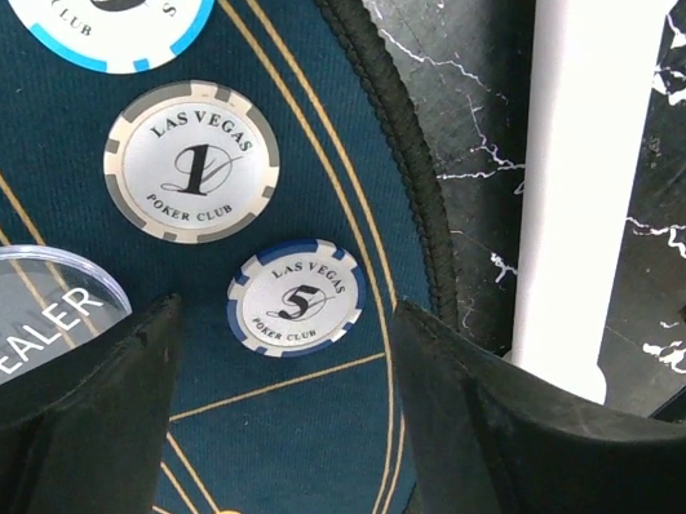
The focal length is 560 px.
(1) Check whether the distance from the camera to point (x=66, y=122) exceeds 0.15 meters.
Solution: nope
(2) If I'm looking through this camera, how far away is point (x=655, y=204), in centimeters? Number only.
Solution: 18.8
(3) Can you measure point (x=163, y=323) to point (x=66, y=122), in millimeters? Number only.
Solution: 50
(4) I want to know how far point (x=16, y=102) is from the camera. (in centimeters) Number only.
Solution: 10.9
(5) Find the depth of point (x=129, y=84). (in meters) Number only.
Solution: 0.115
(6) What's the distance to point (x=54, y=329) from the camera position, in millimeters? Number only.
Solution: 137
